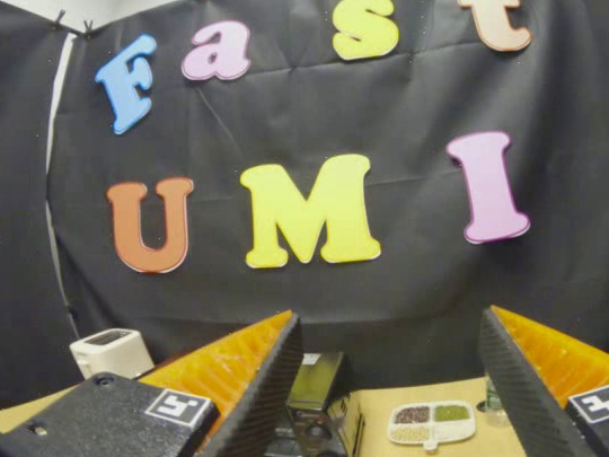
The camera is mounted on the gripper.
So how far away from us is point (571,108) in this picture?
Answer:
Roughly 72.4 centimeters
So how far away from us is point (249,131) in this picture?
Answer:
Roughly 96.9 centimeters
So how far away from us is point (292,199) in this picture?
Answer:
Roughly 94.2 centimeters
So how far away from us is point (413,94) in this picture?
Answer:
Roughly 85.3 centimeters
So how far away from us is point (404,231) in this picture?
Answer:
Roughly 86.9 centimeters
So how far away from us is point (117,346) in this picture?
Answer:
Roughly 82.7 centimeters
